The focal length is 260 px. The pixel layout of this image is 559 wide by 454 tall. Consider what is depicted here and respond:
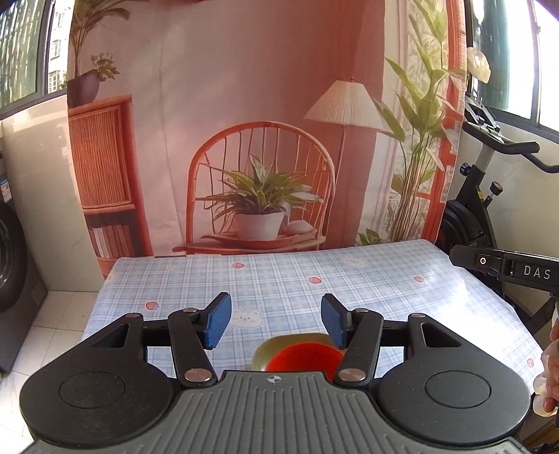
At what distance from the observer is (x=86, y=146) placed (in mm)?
528

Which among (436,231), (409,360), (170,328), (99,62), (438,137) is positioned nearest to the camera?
(409,360)

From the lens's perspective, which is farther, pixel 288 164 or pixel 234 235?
pixel 234 235

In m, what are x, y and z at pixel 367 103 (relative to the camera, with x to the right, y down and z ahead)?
(0.258, -0.364, 0.623)

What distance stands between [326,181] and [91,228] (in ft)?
2.33

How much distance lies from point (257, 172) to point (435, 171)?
2.052ft

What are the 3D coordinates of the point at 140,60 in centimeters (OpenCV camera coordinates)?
(-31.9, -41.9, 46.2)

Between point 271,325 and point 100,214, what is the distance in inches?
22.15

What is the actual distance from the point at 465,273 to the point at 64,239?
5.402 feet

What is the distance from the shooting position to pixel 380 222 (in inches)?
33.26

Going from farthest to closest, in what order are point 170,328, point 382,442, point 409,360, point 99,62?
1. point 99,62
2. point 170,328
3. point 409,360
4. point 382,442

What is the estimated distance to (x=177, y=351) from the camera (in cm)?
6.9

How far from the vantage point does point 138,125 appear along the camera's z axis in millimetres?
541

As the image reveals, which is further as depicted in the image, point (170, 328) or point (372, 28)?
point (372, 28)

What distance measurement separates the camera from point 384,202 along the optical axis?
80.5 cm

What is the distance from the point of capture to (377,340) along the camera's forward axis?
0.250 feet

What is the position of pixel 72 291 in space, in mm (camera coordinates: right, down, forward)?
(-1146, 318, 1136)

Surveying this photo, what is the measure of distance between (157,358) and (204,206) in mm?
428

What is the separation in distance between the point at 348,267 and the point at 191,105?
0.55 meters

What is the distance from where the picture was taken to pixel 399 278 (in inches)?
23.12

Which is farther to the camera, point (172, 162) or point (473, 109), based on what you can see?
point (473, 109)

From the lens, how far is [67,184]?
881mm

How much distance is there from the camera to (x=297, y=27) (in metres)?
0.49
